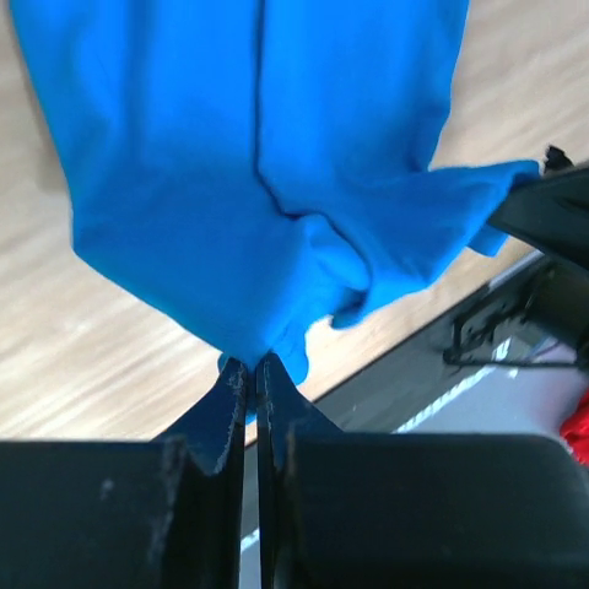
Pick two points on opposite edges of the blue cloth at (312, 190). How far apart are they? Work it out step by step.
Real span ~ 19.5 cm
Endpoints: (70, 190), (507, 190)
Span in the image = 507 - 70 = 437 px
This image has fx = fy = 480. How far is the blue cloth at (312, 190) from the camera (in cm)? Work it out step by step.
Depth = focal length * real span / span in the image = 480 * 19.5 / 437 = 21.4 cm
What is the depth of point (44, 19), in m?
0.166
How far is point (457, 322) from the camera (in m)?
0.409
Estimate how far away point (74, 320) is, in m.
0.237
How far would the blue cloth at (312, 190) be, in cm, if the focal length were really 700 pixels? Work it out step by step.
Depth = focal length * real span / span in the image = 700 * 19.5 / 437 = 31.2 cm
